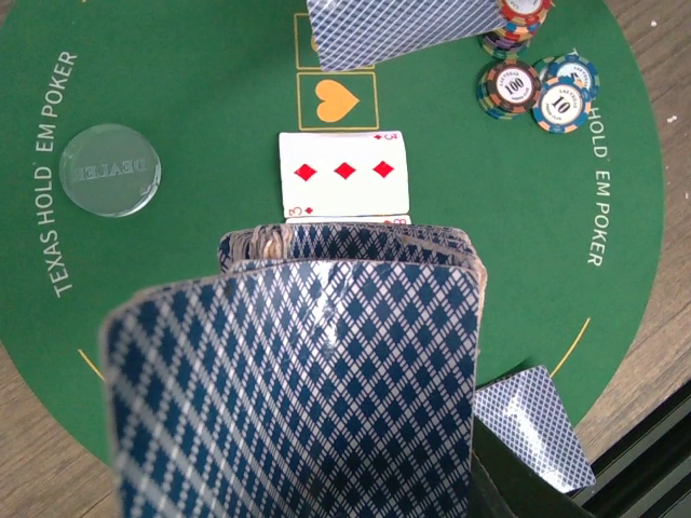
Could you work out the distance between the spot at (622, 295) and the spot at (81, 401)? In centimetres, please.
37.2 centimetres
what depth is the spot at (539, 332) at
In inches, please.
11.5 inches
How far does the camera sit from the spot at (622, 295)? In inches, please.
11.9 inches
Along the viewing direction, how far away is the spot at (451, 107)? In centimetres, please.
30.4 centimetres
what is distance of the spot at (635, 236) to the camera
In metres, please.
0.307 metres
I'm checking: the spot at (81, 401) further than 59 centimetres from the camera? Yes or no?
no
